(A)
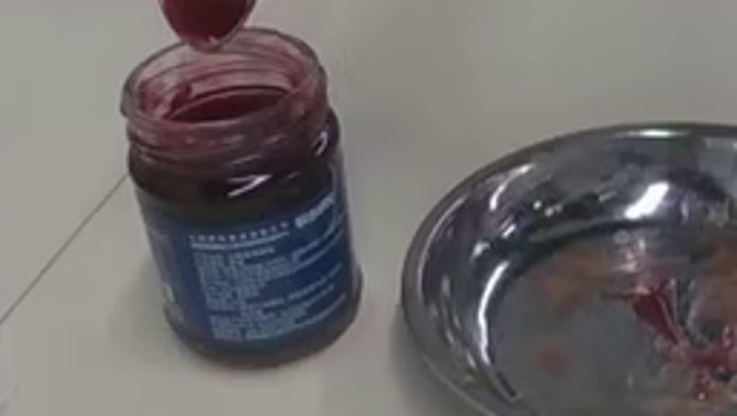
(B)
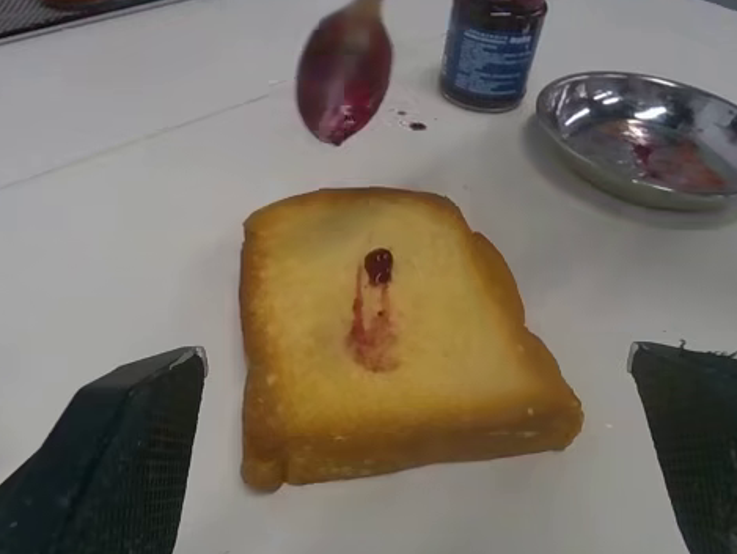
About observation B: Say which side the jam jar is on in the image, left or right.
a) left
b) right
b
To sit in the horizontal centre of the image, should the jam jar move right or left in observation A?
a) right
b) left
a
